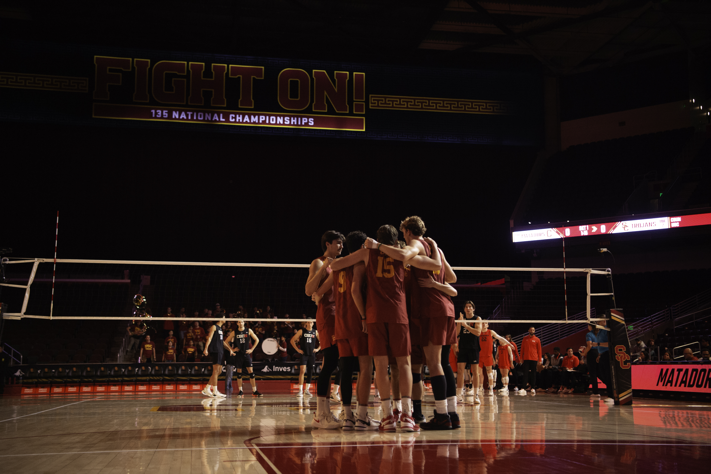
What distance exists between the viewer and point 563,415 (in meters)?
6.93

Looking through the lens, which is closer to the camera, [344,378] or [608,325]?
[344,378]

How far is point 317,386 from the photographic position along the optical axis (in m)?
5.28

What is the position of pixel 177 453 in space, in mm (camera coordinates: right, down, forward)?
(-1261, 1533, 3986)

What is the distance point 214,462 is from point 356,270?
210cm

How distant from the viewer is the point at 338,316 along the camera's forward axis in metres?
5.23

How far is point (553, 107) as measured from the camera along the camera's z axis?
77.5ft

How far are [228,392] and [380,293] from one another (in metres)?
7.95

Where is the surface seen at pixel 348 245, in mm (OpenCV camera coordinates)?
(-67, 82, 5352)

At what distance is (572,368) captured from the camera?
568 inches

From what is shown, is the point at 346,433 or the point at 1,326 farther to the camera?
the point at 1,326

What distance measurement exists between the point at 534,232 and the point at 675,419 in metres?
16.3

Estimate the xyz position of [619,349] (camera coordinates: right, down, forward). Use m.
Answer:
(4.16, 1.77, 8.84)

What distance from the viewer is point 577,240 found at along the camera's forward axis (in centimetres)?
2147

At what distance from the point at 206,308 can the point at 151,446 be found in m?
16.2

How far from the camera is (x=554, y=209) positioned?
897 inches

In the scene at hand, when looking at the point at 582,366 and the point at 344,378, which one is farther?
the point at 582,366

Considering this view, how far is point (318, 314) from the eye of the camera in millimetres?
5727

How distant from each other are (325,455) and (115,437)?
7.43ft

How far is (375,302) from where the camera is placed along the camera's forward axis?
4953mm

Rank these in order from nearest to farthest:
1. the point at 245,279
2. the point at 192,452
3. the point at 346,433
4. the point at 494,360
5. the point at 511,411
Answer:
the point at 192,452 → the point at 346,433 → the point at 511,411 → the point at 494,360 → the point at 245,279

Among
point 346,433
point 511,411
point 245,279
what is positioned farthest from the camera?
point 245,279

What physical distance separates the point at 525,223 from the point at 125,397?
635 inches
